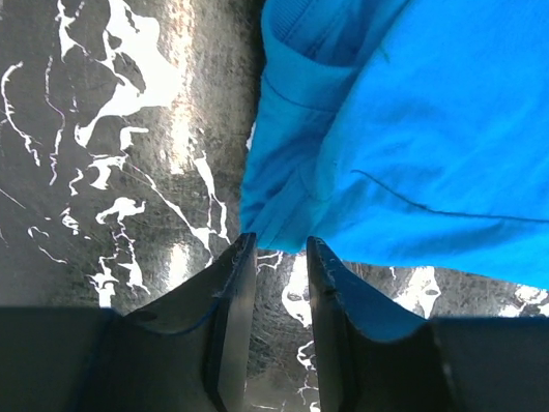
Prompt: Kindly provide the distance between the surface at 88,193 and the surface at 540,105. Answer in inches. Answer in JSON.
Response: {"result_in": 6.8}

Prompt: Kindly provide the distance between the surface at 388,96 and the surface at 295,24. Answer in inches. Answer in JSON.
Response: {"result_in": 1.4}

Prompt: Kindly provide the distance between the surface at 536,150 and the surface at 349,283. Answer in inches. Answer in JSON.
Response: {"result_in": 3.9}

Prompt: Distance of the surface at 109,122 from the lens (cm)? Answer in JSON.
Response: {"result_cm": 14.9}

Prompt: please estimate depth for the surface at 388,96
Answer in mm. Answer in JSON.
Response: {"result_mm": 122}

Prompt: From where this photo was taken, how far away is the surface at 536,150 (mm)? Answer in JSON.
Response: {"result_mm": 145}

